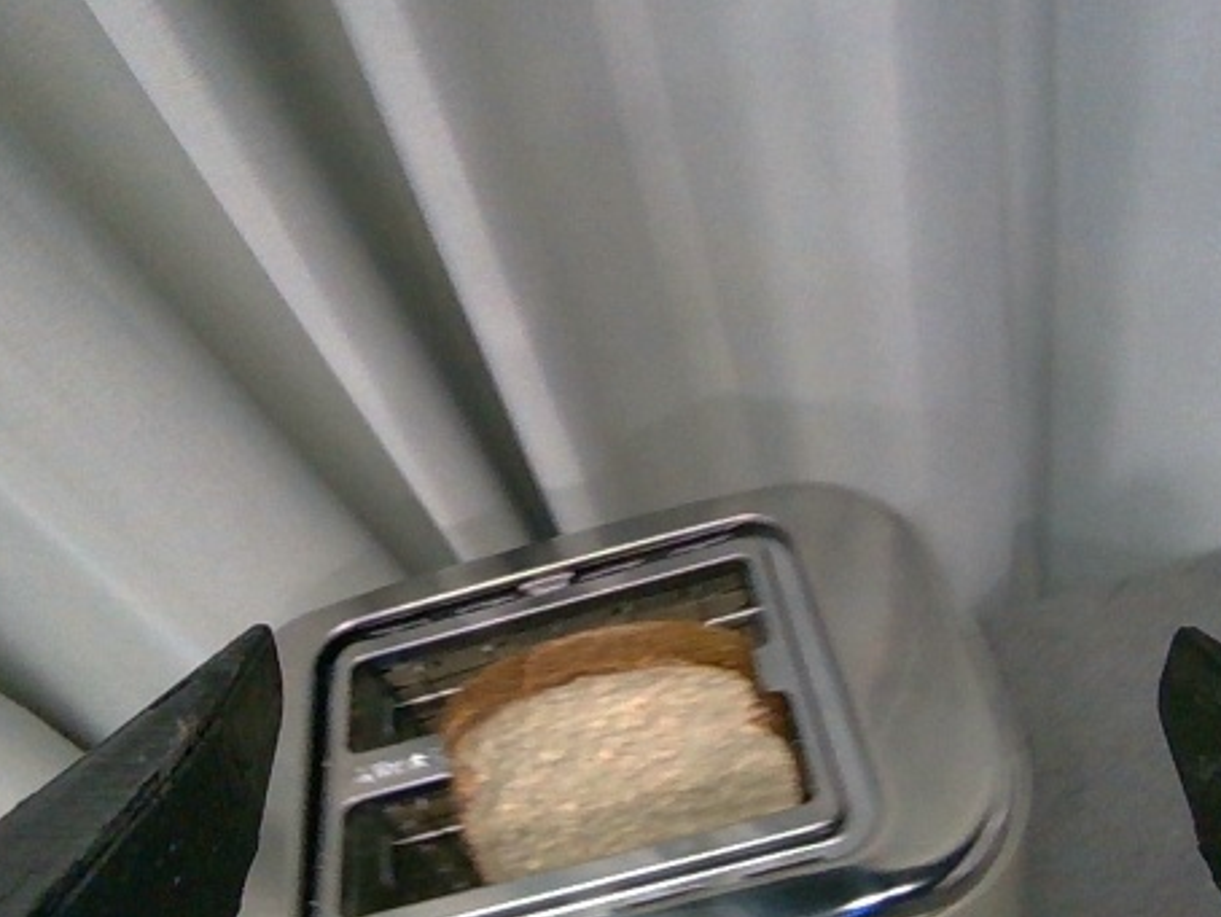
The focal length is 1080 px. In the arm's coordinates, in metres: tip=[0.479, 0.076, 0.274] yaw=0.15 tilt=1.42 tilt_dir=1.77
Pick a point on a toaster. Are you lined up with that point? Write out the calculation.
Toaster: at (845, 915)
Spot straight below the gripper: below the picture
Gap right in the picture ≈ -0.007 m
Gap up in the picture ≈ 0.066 m
Picture right, in the arm's axes = (cos(yaw), sin(yaw)) = (cos(0.15), sin(0.15)) = (0.989, 0.149)
Picture up, in the arm's axes = (-sin(yaw), cos(yaw)) = (-0.149, 0.989)
Move = gap right · picture right + gap up · picture up = -0.007 · (0.989, 0.149) + 0.066 · (-0.149, 0.989) = (-0.017, 0.064) m
Target = tip + move = (0.479, 0.076) + (-0.017, 0.064) = (0.462, 0.140) m
Distance to move = √((-0.017)² + 0.064²) = 0.066 m
Lined up (within 0.02 m)? 0.066 ≥ 0.02, so no
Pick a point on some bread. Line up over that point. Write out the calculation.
Bread: at (606, 740)
Spot straight below the gripper: below the picture
Gap right in the picture ≈ -0.062 m
Gap up in the picture ≈ 0.111 m
Picture right, in the arm's axes = (cos(yaw), sin(yaw)) = (cos(0.15), sin(0.15)) = (0.989, 0.149)
Picture up, in the arm's axes = (-sin(yaw), cos(yaw)) = (-0.149, 0.989)
Move = gap right · picture right + gap up · picture up = -0.062 · (0.989, 0.149) + 0.111 · (-0.149, 0.989) = (-0.078, 0.101) m
Target = tip + move = (0.479, 0.076) + (-0.078, 0.101) = (0.401, 0.177) m
Distance to move = √((-0.078)² + 0.101²) = 0.128 m
Lined up to begin with (within 0.02 m)? 0.128 ≥ 0.02, so no
